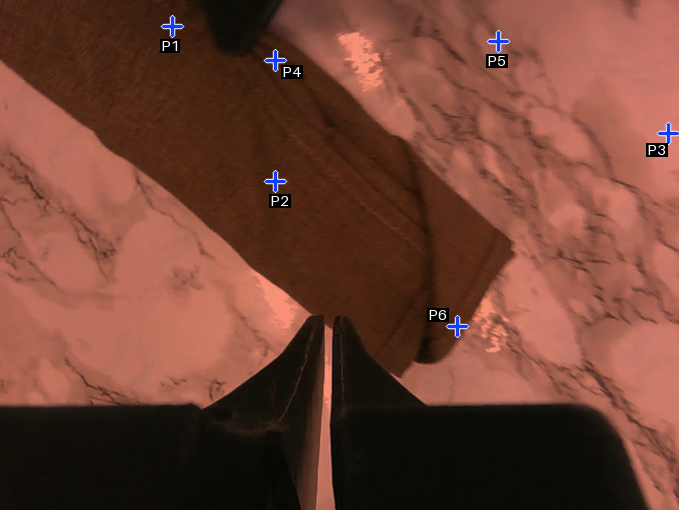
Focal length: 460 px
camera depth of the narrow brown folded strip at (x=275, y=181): 8 in
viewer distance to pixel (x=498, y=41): 8 in
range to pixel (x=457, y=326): 8 in
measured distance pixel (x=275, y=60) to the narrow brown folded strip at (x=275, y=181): 2 in
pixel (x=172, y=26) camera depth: 8 in
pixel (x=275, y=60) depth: 8 in
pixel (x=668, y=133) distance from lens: 8 in
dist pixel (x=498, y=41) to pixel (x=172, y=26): 5 in
